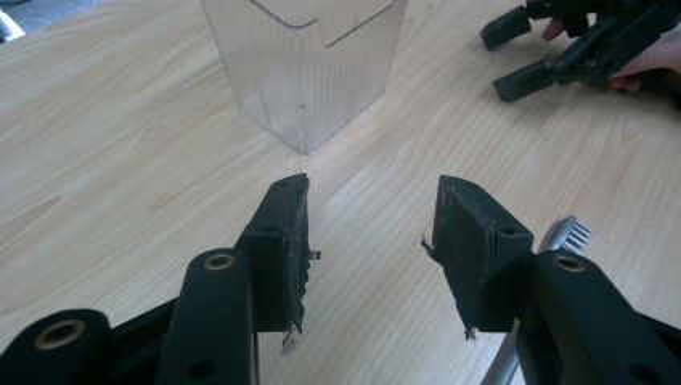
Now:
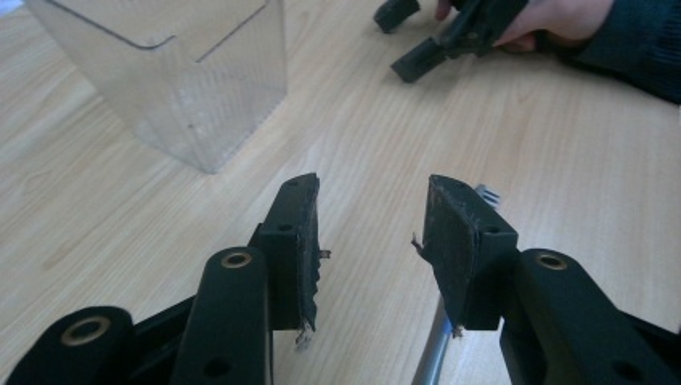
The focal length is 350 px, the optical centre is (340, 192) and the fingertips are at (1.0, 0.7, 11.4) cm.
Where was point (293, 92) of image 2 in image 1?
[390, 92]
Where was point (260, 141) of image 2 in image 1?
[353, 133]
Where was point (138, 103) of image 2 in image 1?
[257, 76]
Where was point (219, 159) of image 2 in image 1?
[314, 142]
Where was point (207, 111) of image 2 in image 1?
[315, 95]
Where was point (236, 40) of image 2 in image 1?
[364, 32]
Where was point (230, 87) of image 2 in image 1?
[343, 76]
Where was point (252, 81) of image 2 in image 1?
[362, 74]
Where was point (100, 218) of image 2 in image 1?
[200, 176]
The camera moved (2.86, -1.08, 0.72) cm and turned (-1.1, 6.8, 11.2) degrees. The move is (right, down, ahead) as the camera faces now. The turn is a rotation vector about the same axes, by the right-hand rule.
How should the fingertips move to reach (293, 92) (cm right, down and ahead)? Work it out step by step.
Match in image 1: (390, 92)
Lens distortion: small
Without the rotation = (390, 92) rotated by (1.1, -6.8, -11.2) degrees = (328, 82)
Parallax in x = 328 − 293 = 35 px
Pixels from centre = 328 − 340 = -12 px
Depth = (focal length × move right − pixels from centre × move ahead) ÷ parallax = (350 × 2.86 − (-12) × 0.72) ÷ 35 = (1001 − (-8.64)) ÷ 35 = 1009.64 ÷ 35 = 28.8 cm
Right of the camera = (x − centre x) × depth ÷ focal length = (293 − 340) × 28.8 ÷ 350 = -3.9 cm
Down from the camera = (y − centre y) × depth ÷ focal length = (92 − 192) × 28.8 ÷ 350 = -8.2 cm
From the fingertips = (right, down, depth) − fingertips = (-3.9, -8.2, 28.8) − (1.0, 0.7, 11.4) = (-4.9, -8.9, 17.4) cm
If I closed now, would that point be between the fingertips? no
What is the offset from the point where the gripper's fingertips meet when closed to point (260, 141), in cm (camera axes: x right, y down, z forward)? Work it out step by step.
Match in image 1: (353, 133)
Lens distortion: small
Without the rotation = (353, 133) rotated by (1.1, -6.8, -11.2) degrees = (299, 128)
Parallax in x = 299 − 260 = 39 px
Pixels from centre = 299 − 340 = -41 px
Depth = (focal length × move right − pixels from centre × move ahead) ÷ parallax = (350 × 2.86 − (-41) × 0.72) ÷ 39 = (1001 − (-29.52)) ÷ 39 = 1030.52 ÷ 39 = 26.4 cm
Right of the camera = (x − centre x) × depth ÷ focal length = (260 − 340) × 26.4 ÷ 350 = -6.0 cm
Down from the camera = (y − centre y) × depth ÷ focal length = (141 − 192) × 26.4 ÷ 350 = -3.8 cm
From the fingertips = (right, down, depth) − fingertips = (-6.0, -3.8, 26.4) − (1.0, 0.7, 11.4) = (-7.0, -4.5, 15.0) cm
If I closed now, would that point be between the fingertips? no
